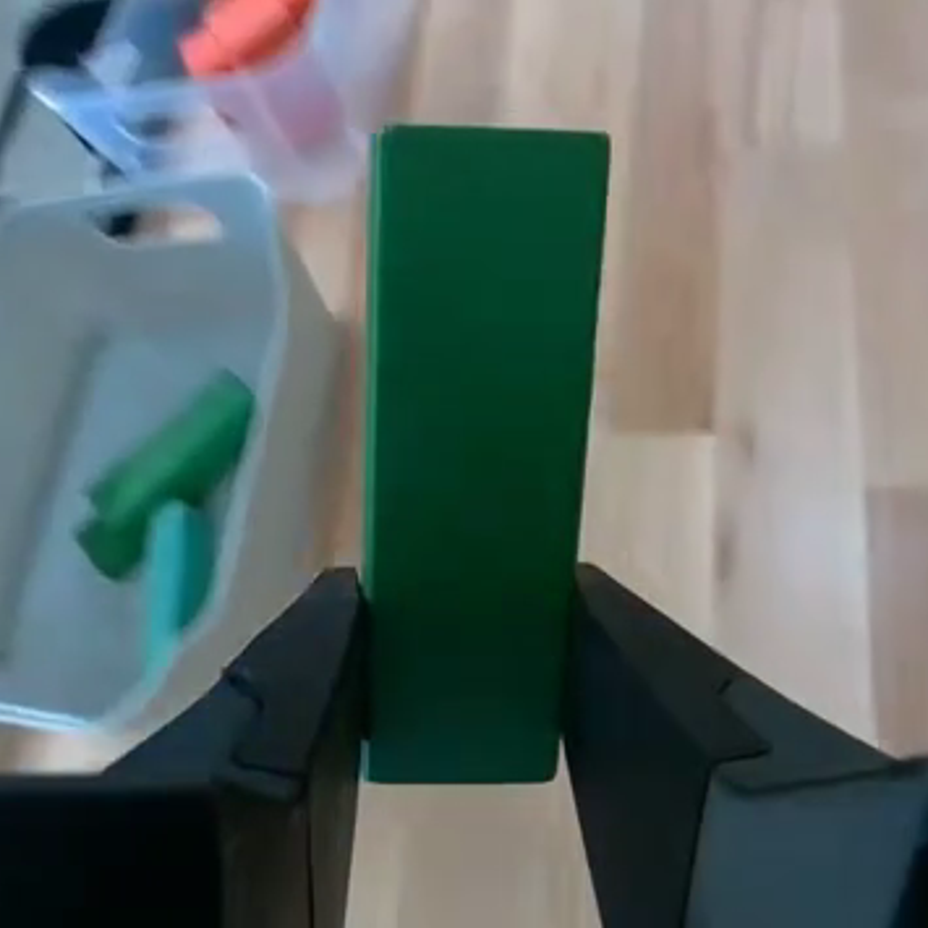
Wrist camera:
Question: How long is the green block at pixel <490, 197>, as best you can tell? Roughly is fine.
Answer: approx. 3 inches

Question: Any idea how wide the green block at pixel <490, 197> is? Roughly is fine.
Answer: approx. 1 inch

